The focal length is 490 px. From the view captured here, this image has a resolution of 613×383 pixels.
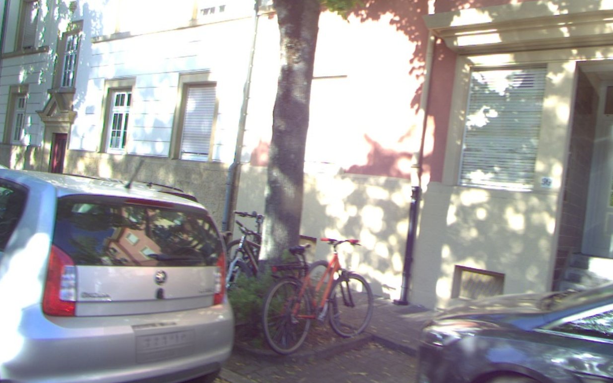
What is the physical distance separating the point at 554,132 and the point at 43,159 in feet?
49.4

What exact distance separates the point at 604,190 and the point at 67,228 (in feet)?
25.7

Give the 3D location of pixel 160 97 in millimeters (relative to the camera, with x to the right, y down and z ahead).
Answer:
(-3496, -2188, 12382)

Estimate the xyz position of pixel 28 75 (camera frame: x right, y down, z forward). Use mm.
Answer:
(-9181, -3689, 17414)

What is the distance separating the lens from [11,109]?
1831 cm

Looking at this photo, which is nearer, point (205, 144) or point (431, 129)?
point (431, 129)

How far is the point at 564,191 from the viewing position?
642cm

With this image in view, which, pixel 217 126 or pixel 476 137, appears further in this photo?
pixel 217 126

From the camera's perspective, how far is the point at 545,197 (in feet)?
20.7

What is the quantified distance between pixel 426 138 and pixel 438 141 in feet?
0.74

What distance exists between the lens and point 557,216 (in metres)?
6.27

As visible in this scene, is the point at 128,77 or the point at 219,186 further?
the point at 128,77

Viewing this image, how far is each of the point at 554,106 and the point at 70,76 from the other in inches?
565

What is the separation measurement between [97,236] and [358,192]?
574 centimetres

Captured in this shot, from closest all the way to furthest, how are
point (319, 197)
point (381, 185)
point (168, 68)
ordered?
1. point (381, 185)
2. point (319, 197)
3. point (168, 68)

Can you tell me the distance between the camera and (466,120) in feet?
24.0

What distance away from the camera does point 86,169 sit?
564 inches

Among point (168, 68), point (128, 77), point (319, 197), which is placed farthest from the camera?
point (128, 77)

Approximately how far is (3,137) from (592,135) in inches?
734

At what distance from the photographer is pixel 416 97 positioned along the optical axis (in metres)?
7.78

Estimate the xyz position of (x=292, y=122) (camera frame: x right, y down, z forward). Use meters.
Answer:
(-0.14, -0.73, 5.45)

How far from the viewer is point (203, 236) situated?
145 inches

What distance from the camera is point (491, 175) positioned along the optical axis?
23.1 feet
